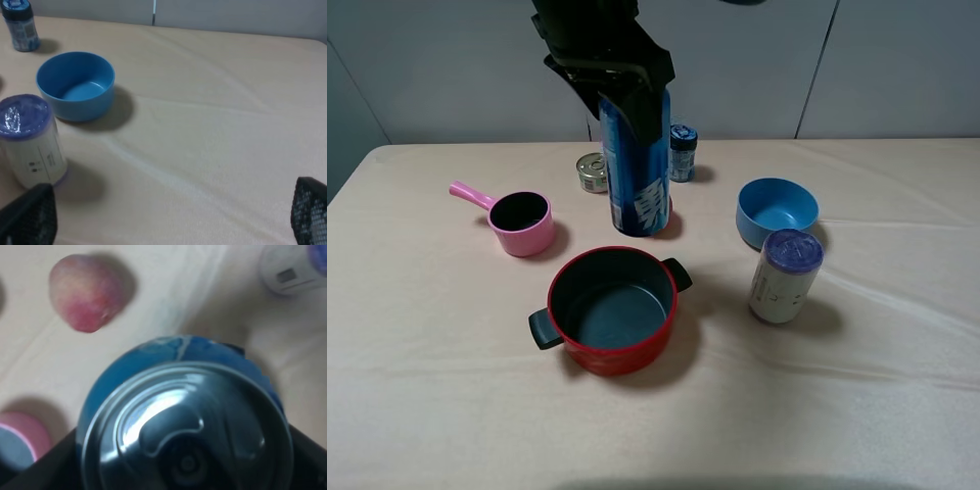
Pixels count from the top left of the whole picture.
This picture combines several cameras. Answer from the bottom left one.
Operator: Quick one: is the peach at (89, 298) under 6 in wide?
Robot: Yes
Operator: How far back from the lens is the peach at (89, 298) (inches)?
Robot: It's roughly 10.9 in from the lens.
